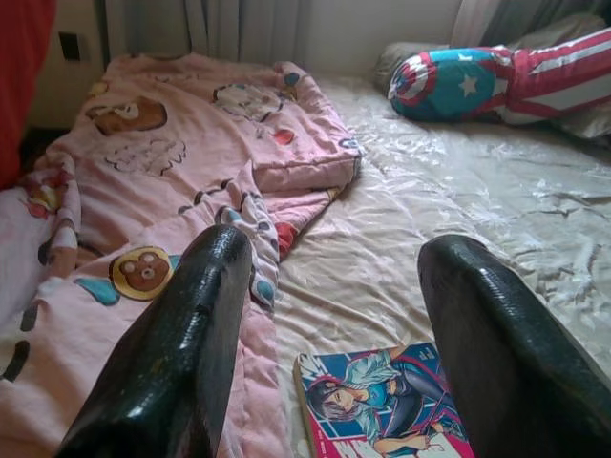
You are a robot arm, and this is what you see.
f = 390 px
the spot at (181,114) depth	905 millimetres
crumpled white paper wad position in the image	no crumpled white paper wad visible
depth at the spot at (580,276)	716 millimetres
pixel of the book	(382,405)
